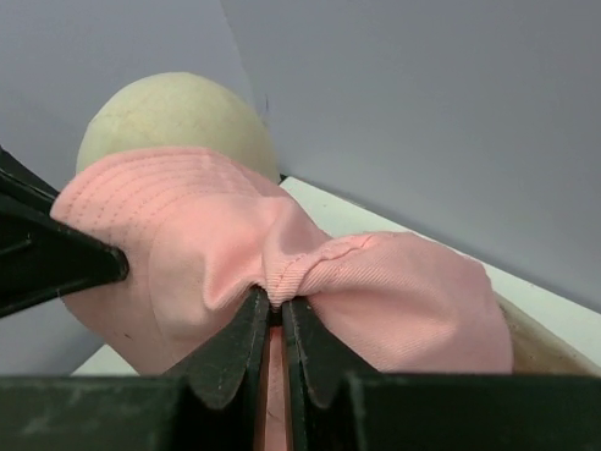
how far past the spot at (221, 275) is the spot at (45, 260), depth-wise

Approximately 0.027m

is the spot at (139, 341) closer than 0.3m to the camera

Yes

I'd like to know which is nearer the camera: the spot at (408, 418) or the spot at (481, 234).

The spot at (408, 418)

what is the distance from camera to the spot at (518, 55) minus the distance to the spot at (428, 322)

Approximately 0.334m

How far apart are the spot at (408, 418) and the spot at (481, 234) in real space, point to point?

Approximately 0.718m

